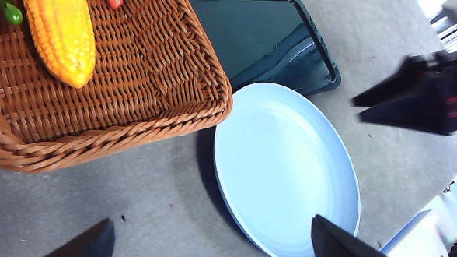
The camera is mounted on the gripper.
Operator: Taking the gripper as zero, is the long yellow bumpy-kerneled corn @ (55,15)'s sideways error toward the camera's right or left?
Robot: left
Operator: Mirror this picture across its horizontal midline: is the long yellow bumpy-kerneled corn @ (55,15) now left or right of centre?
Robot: left
